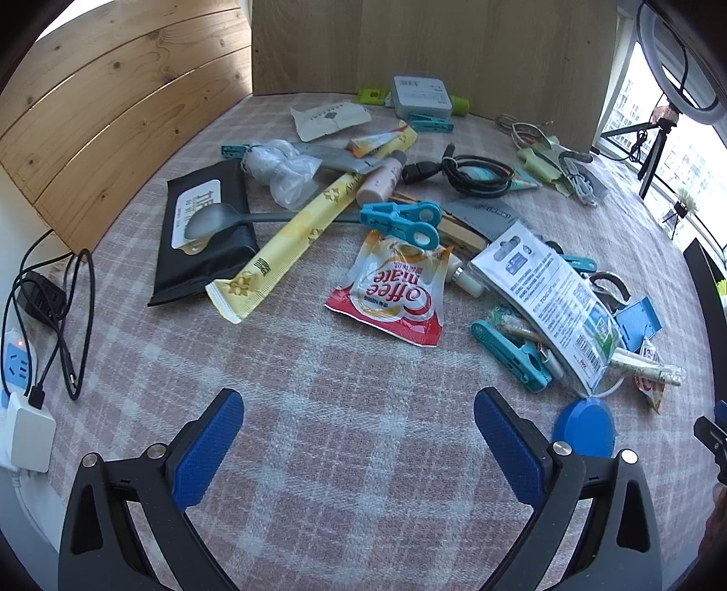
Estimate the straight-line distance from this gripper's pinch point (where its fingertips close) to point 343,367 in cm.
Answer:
1.5

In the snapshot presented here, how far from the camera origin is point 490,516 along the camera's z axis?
0.339ft

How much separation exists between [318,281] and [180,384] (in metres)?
0.10

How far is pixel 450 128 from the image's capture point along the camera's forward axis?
0.824 ft

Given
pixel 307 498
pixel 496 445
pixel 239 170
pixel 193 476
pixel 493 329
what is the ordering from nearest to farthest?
pixel 193 476
pixel 496 445
pixel 307 498
pixel 493 329
pixel 239 170

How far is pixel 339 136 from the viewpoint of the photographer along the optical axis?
0.812ft

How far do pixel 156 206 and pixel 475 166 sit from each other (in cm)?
29.3

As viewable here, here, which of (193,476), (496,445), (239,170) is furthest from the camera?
(239,170)

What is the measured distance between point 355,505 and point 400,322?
97mm

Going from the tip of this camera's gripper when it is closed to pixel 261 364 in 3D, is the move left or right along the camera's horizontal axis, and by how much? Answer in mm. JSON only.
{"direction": "left", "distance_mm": 52}

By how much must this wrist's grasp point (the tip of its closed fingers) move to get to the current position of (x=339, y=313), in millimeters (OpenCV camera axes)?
(-11, -32, 25)

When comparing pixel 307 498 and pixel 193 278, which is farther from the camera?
pixel 193 278

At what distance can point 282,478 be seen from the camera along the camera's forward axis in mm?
115

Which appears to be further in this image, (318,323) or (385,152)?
(385,152)

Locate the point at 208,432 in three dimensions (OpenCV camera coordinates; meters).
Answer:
(-0.048, 0.040, 0.074)

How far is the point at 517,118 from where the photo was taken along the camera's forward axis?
10.93 inches

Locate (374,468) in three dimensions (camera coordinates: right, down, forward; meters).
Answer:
(0.007, 0.077, 0.118)

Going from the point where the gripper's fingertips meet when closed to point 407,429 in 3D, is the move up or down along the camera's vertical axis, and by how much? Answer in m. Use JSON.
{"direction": "down", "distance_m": 0.025}

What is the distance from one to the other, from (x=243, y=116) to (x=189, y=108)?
8.0cm

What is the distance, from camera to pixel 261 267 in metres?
0.14

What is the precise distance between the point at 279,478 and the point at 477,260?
0.16m

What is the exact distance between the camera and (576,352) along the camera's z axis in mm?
122

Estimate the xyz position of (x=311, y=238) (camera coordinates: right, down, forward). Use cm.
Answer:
(-2.8, -4.1, 16.0)

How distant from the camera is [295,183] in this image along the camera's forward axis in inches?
6.87

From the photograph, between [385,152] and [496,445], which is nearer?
[496,445]

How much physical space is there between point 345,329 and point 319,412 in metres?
0.05

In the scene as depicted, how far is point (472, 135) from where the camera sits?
263 millimetres
